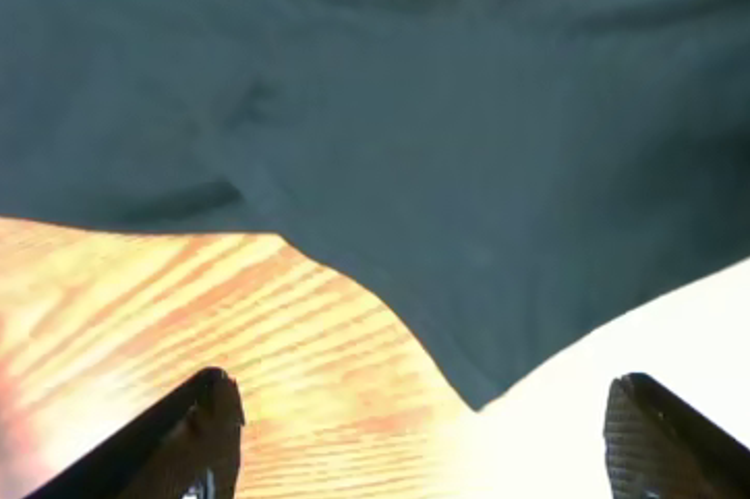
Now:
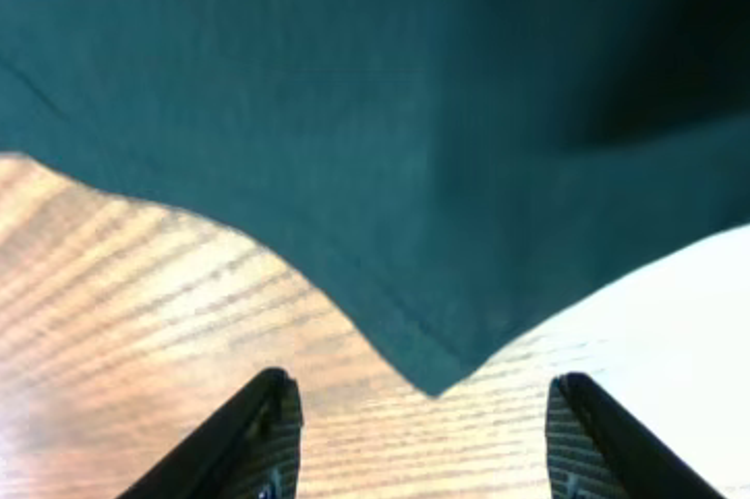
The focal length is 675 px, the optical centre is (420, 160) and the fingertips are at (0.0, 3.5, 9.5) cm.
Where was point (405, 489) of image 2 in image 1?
out of view
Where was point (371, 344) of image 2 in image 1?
[441, 373]
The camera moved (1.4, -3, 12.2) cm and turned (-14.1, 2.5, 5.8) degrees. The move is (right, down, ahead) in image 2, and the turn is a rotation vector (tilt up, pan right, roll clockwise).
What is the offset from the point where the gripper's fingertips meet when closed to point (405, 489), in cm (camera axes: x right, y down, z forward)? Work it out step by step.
Match in image 1: out of view, so can't triangulate
Depth by eye ≈ 22.1 cm
Right of the camera = (x - centre x) × depth / focal length = (405 - 420) × 22.1 / 675 = -0.5 cm
Down from the camera = (y - centre y) × depth / focal length = (489 - 160) × 22.1 / 675 = 10.8 cm
Offset = (right, down, depth) - fingertips = (-0.5, 10.8, 22.1) - (0.0, 3.5, 9.5) = (-0.5, 7.3, 12.6) cm
Between the fingers? no
